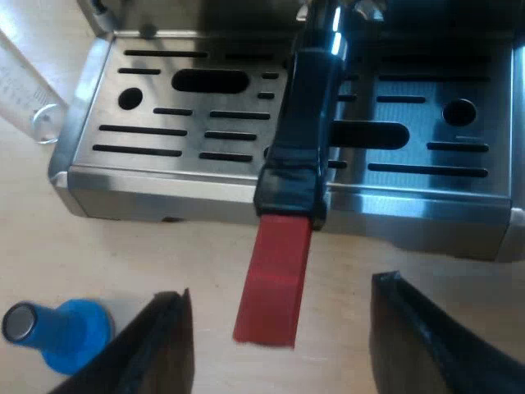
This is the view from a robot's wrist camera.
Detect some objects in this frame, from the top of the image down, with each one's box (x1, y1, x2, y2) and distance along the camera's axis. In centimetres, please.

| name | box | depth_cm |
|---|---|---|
| black portafilter handle | [254, 0, 349, 229] | 19.0 |
| stainless steel espresso machine | [49, 0, 525, 262] | 34.9 |
| clear measuring cup | [0, 30, 67, 144] | 38.6 |
| blue coffee tamper | [2, 300, 113, 374] | 32.4 |

